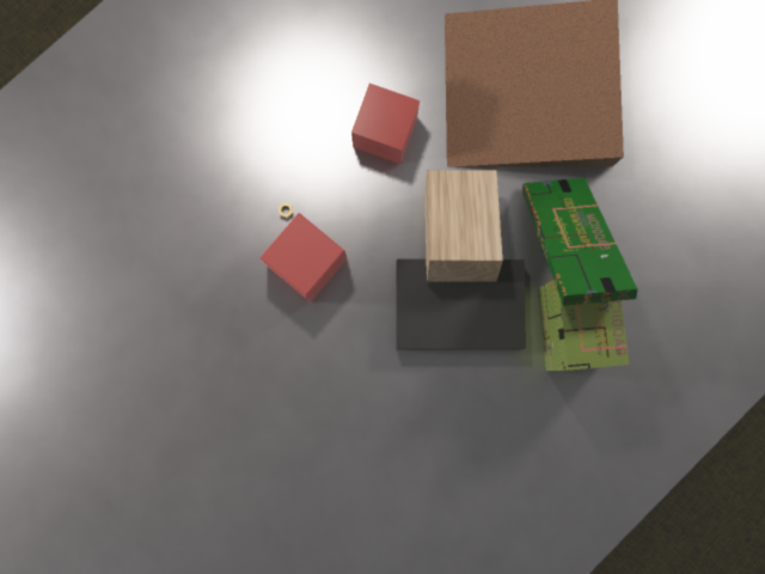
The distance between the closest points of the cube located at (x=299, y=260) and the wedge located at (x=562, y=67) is 5.3 inches.
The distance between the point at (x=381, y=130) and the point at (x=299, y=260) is 5.6 inches.
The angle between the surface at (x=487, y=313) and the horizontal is 0 deg.
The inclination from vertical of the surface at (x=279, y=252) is 90 deg.
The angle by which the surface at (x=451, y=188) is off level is 19 deg.
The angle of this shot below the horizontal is 84 deg.
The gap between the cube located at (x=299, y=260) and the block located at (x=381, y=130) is 3.5 inches.
